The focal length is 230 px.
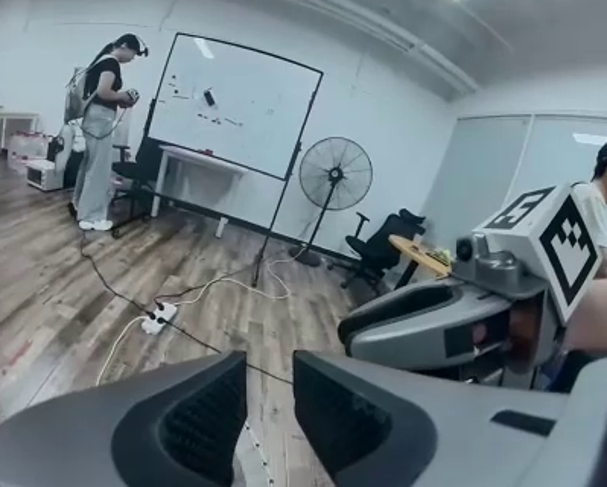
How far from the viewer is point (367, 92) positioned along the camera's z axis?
8.209 ft

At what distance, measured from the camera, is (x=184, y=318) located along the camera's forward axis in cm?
113.6

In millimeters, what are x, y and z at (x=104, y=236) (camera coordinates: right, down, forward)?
(-1576, -52, 1427)

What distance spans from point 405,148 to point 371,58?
3.939 ft

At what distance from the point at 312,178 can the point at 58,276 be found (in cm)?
244.8

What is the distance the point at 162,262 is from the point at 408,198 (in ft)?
9.64

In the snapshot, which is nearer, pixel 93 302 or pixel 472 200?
pixel 93 302

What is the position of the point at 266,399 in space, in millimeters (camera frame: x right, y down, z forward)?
(-149, 716, 925)

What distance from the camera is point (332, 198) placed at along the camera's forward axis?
2.61 metres

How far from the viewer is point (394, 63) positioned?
2.42 metres

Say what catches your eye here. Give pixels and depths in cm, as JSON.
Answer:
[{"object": "power strip", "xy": [158, 315], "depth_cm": 104.2}, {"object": "fan", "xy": [333, 178], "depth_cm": 247.5}, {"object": "whiteboard", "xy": [244, 108], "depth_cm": 155.1}]

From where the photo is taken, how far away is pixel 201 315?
1.22 meters

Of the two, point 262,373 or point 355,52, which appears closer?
point 262,373

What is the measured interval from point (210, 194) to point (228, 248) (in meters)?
0.87

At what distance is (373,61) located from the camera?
2.39 m

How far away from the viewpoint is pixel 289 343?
1.34 m

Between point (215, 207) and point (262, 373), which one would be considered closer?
point (262, 373)

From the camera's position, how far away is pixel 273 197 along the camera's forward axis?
8.998 ft
